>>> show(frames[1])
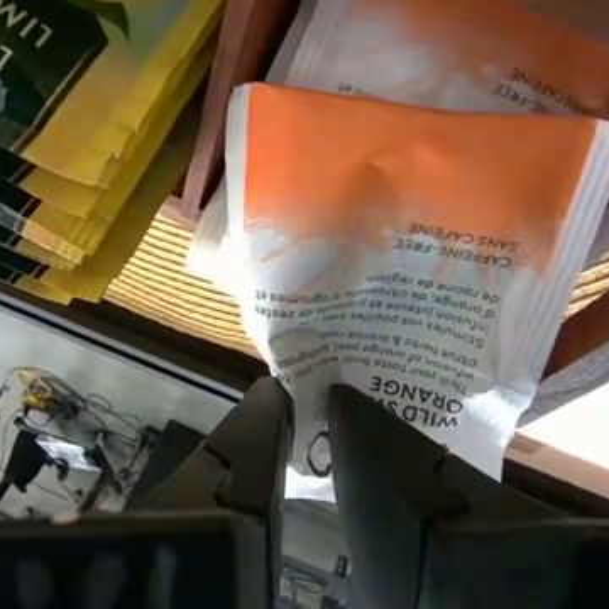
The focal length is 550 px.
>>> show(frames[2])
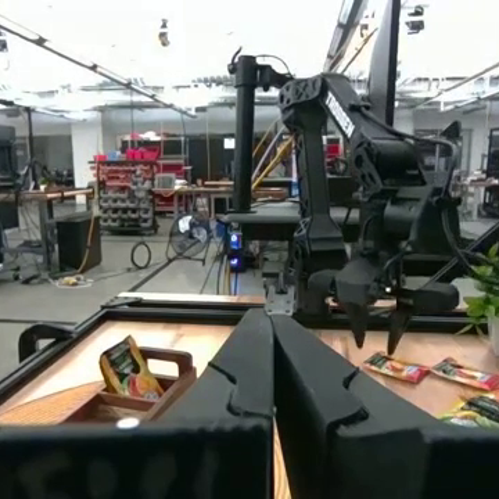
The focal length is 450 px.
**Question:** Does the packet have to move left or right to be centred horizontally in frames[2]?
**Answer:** Right.

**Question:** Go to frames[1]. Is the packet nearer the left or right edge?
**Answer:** Right.

